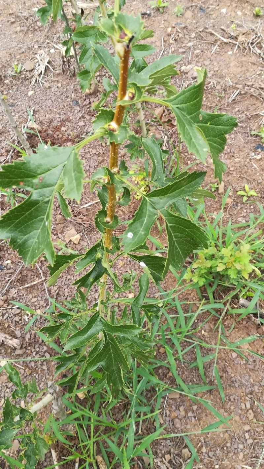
1. Say whether the thin stick on ground at (x=44, y=284) sits closer to the lens than the surface at (x=42, y=87) does. Answer yes or no.
Yes.
2. Say whether the surface at (x=158, y=179) sits closer to the lens than the surface at (x=33, y=112) does. Answer yes or no.
Yes.
3. Say whether the surface at (x=173, y=35) sits closer to the lens than the brown woody stem at (x=115, y=146) does. Answer yes or no.
No.
4. Measure the brown woody stem at (x=115, y=146) to the thin stick on ground at (x=44, y=284), straight line. (in inches)
22.2 inches.
